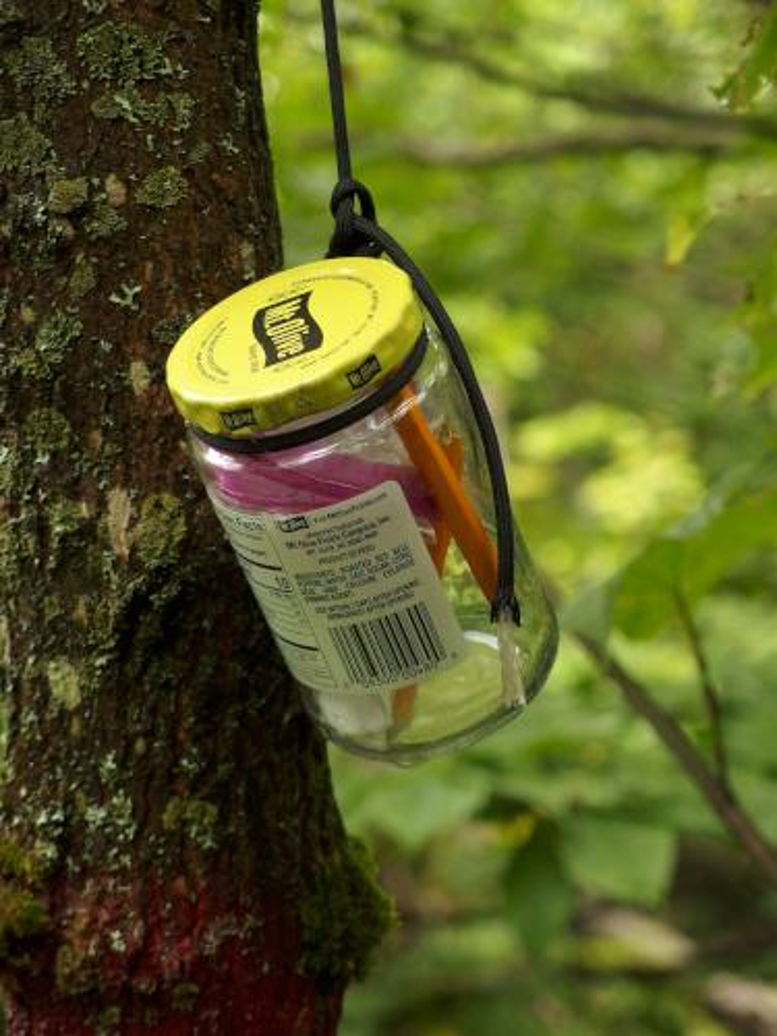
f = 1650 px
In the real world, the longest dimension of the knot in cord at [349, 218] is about 2.2 cm.
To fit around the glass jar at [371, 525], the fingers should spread 6.7 cm.
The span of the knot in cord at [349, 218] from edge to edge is 1.1 cm.
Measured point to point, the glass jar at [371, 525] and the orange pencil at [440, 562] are 2.9 cm apart.
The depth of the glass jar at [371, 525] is 41.7 cm.
